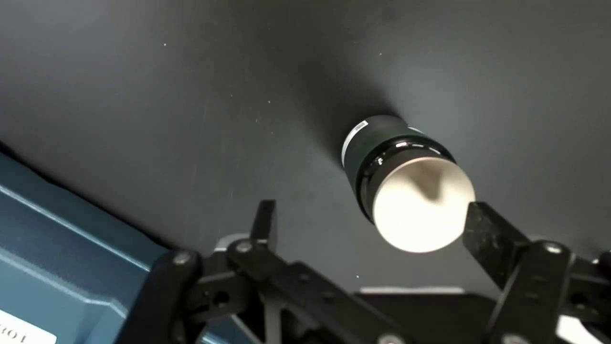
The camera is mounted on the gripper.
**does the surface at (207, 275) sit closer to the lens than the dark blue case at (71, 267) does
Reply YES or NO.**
YES.

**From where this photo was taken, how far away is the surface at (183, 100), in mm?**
Around 276 mm.

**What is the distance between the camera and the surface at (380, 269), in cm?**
Around 33.2 cm.

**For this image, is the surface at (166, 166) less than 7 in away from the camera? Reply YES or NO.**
NO.

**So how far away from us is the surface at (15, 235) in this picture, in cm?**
Around 23.3 cm.

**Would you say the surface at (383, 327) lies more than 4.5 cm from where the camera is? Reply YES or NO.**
YES.

